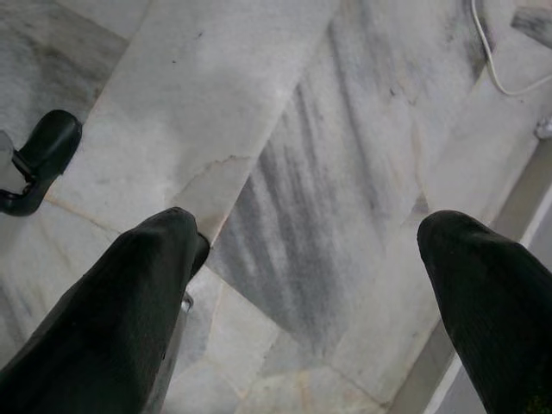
Input: in the picture how much farther away the surface at (43, 42) is than the surface at (530, 310)
Output: 519 mm
Input: the depth at the surface at (285, 368)?
Output: 680 mm
Input: Taking depth into account, what's the distance between the surface at (327, 28) and the surface at (353, 279)?
Output: 482 mm
Input: Please report the distance between the lens and the surface at (327, 28).
Output: 650 mm
Input: How far into the scene is the surface at (342, 22), counting from the camera?
Output: 654 mm
Input: what is distance of the surface at (353, 279) to the camera
Output: 687 mm
Input: Depth reading at the surface at (401, 28)?
Output: 672 mm
